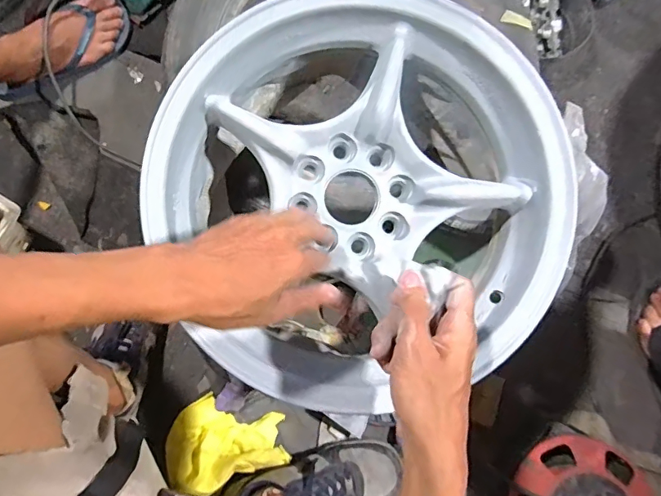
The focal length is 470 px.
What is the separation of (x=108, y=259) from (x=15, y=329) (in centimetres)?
6.8

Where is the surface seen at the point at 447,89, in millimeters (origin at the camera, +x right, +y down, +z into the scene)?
(121, -174, 534)

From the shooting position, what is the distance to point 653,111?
93.5cm

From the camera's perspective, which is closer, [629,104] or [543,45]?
[543,45]

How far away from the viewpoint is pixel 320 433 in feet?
2.43

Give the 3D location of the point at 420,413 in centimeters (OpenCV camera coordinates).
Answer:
(6.0, 11.7, 35.1)

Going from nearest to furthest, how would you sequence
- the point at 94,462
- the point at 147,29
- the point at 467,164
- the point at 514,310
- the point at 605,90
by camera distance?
1. the point at 94,462
2. the point at 514,310
3. the point at 467,164
4. the point at 147,29
5. the point at 605,90

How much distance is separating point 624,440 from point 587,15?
0.68 meters

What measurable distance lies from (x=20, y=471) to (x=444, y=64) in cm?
54.5

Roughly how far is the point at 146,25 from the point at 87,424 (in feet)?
2.24

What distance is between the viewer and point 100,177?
72.0cm

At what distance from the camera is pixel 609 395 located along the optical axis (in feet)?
2.71

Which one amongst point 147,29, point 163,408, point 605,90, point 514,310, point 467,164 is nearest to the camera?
point 514,310

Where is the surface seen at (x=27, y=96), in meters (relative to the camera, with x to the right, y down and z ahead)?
(-0.537, -0.268, 0.738)

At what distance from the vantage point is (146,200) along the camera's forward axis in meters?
0.42

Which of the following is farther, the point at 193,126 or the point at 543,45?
the point at 543,45

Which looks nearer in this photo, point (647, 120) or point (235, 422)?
point (235, 422)

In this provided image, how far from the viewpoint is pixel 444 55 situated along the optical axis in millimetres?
502

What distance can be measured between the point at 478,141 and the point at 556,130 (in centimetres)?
8.3

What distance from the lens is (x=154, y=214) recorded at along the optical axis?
42.6 centimetres

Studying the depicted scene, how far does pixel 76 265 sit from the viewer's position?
0.27 meters

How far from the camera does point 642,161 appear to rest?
932 millimetres

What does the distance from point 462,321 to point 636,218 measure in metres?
0.64
